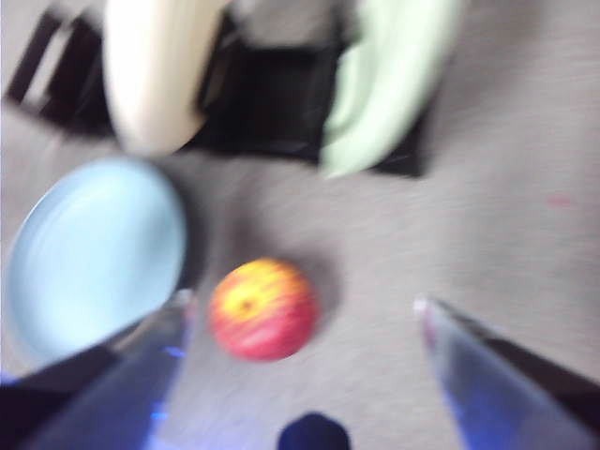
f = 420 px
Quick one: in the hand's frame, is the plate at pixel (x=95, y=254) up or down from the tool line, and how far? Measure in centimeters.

10.5 centimetres down

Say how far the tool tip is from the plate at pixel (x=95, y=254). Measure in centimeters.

34.8 centimetres

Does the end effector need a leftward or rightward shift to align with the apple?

left

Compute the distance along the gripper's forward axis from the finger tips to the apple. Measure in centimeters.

12.1 centimetres

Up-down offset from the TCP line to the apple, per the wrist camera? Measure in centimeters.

8.1 centimetres down

